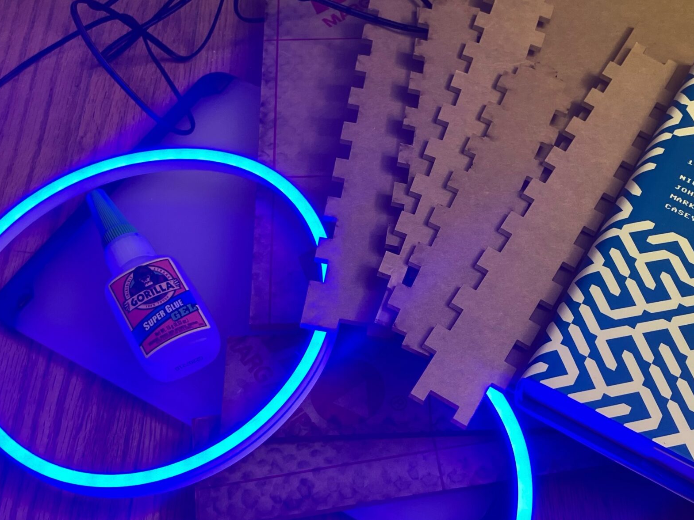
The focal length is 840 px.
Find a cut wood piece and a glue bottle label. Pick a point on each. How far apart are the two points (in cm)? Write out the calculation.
Cut wood piece: pixel (544, 235), depth ≈ 39.9 cm
Glue bottle label: pixel (157, 304), depth ≈ 40.1 cm
Difference across the image ≈ 18.7 cm
Depth difference = 40.1 - 39.9 = 0.2 cm
Straight-line distance = √(difference across the image² + depth difference²) = √(18.7² + 0.2²) = 18.7 cm
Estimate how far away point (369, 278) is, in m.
0.407
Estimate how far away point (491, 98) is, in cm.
43.5
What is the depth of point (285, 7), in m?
0.481
